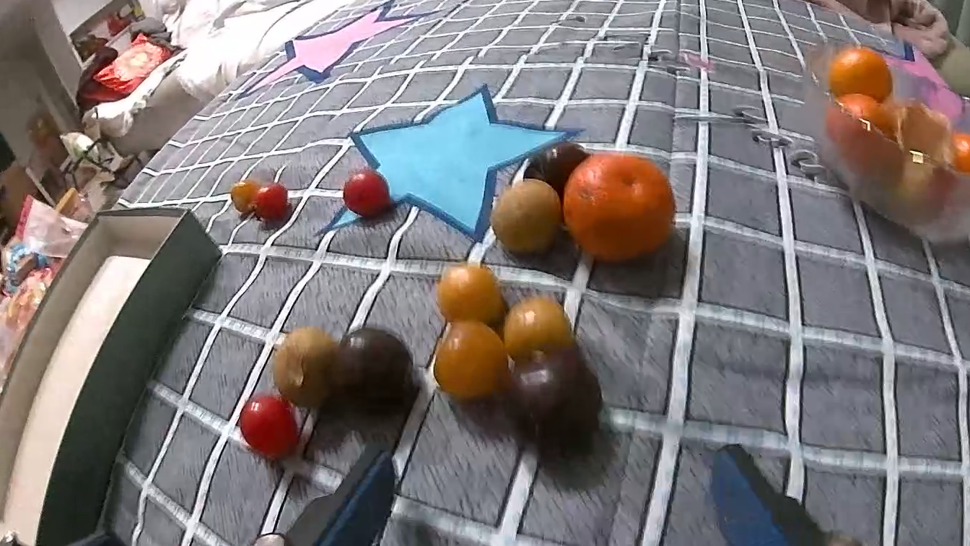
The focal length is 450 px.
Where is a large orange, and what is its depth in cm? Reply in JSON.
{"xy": [617, 198], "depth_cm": 13.6}
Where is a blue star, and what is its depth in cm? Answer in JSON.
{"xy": [440, 165], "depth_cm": 19.9}
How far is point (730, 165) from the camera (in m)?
0.181
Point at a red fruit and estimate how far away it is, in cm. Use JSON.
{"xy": [268, 422], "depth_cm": 11.8}
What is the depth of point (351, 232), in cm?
18.2
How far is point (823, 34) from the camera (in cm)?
28.0
